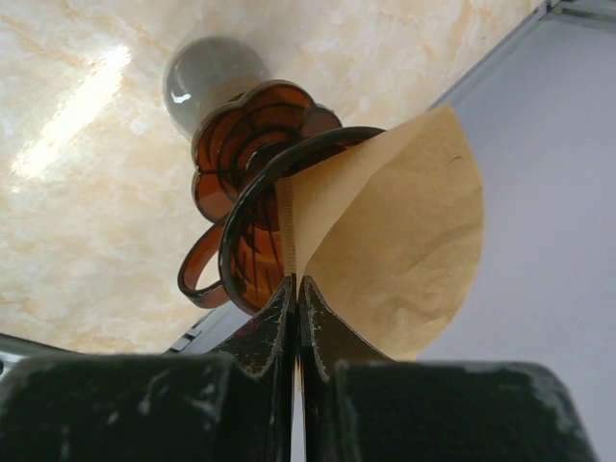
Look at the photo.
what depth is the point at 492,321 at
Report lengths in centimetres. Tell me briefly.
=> Its depth is about 35.2 centimetres.
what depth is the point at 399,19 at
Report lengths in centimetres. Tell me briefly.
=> Its depth is about 35.2 centimetres.
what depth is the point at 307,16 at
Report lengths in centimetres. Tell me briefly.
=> Its depth is about 31.3 centimetres.
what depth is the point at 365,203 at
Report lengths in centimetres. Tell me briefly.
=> Its depth is about 15.8 centimetres.
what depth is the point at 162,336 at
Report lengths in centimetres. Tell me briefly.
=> Its depth is about 45.8 centimetres.
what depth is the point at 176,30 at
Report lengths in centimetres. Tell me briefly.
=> Its depth is about 27.7 centimetres.
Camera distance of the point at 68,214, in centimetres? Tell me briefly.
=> Somewhere near 32.1 centimetres.
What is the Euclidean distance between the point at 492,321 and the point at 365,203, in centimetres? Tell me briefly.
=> 26.3 centimetres or so.
